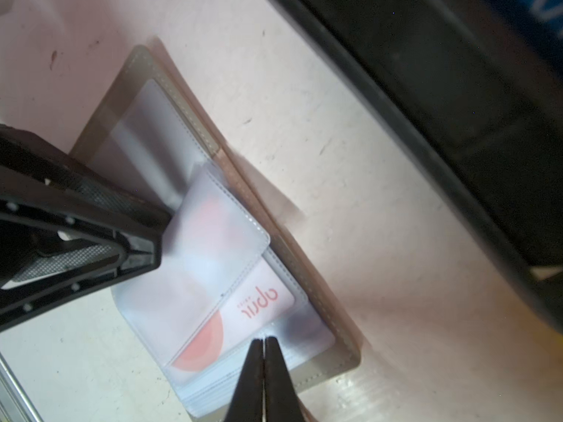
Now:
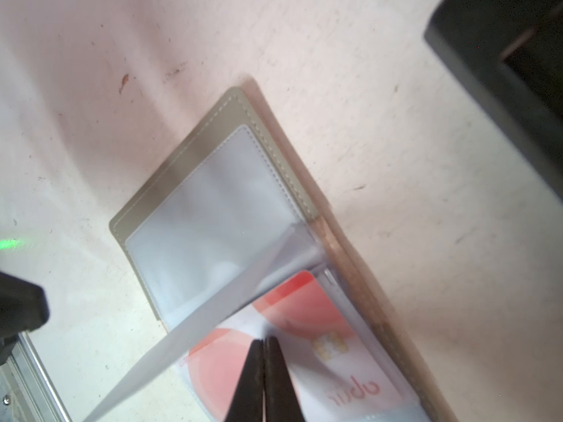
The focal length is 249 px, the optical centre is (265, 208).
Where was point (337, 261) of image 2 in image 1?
[236, 186]
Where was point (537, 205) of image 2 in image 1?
[367, 112]
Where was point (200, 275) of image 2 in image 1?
hidden
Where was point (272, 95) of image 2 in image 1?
[174, 52]
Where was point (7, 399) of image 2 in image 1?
out of view
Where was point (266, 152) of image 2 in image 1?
[175, 102]
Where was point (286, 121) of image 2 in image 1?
[187, 72]
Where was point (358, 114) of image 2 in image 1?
[239, 58]
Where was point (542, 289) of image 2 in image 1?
[380, 179]
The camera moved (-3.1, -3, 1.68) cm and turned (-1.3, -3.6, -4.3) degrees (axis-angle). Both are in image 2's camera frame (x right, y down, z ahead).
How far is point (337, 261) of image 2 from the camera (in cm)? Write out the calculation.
Match in image 1: (236, 186)
Lens distortion: small
Without the rotation = (236, 186) rotated by (1.3, 3.6, 4.3) degrees = (254, 179)
Disparity in x = 254 − 337 = -83 px
Pixels from centre = 254 − 265 = -11 px
Depth = (focal length × move right − pixels from centre × move ahead) ÷ disparity = (249 × (-3.1) − (-11) × 1.68) ÷ (-83) = (-771.9 − (-18.48)) ÷ (-83) = -753.42 ÷ (-83) = 9.1 cm
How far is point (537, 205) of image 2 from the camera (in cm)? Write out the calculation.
Match in image 1: (367, 112)
Lens distortion: small, but non-square pixels can throw off triangulation
Estimated depth ≈ 6.9 cm
